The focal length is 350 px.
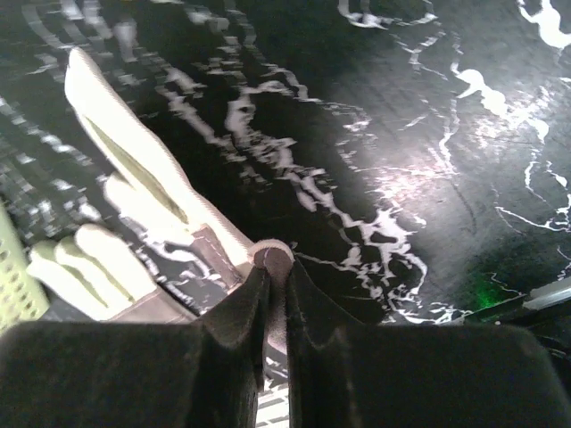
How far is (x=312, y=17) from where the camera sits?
0.17 m

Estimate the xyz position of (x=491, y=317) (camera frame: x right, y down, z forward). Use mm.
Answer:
(144, 70, 244)

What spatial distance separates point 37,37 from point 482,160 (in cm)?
27.3

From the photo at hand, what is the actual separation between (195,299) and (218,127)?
0.17m

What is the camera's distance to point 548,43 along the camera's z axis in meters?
0.15

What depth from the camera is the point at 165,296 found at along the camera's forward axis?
32.3 cm

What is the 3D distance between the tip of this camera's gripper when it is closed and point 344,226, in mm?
95

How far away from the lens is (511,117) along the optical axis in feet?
0.56

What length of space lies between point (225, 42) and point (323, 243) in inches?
5.53

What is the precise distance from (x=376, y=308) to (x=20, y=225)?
0.34m

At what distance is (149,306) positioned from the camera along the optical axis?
0.33 m

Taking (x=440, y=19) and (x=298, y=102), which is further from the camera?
(x=298, y=102)

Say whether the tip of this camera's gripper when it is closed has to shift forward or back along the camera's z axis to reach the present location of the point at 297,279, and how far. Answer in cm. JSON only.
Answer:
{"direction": "back", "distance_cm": 3.5}

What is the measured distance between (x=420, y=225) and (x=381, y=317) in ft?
0.31

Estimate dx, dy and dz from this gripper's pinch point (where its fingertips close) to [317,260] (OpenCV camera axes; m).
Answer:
(0.025, 0.012, 0.108)

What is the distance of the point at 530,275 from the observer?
216 millimetres

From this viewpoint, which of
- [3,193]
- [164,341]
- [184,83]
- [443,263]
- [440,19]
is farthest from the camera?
[3,193]

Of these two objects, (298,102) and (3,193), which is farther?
(3,193)

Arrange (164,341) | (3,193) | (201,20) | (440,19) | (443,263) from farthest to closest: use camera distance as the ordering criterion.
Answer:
(3,193)
(443,263)
(201,20)
(440,19)
(164,341)

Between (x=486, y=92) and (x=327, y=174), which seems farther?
(x=327, y=174)

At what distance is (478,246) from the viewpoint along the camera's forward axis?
0.704 feet

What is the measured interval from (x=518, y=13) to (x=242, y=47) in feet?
0.42

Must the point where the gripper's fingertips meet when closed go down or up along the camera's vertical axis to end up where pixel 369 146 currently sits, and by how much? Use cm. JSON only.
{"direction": "up", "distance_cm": 6.0}

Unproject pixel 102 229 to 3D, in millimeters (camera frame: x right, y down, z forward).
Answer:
(-159, 10, 300)

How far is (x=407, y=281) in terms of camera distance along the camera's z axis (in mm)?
246

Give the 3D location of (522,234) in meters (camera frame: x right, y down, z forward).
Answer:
(0.138, 0.010, 0.203)

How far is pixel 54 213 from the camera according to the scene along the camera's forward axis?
309 millimetres
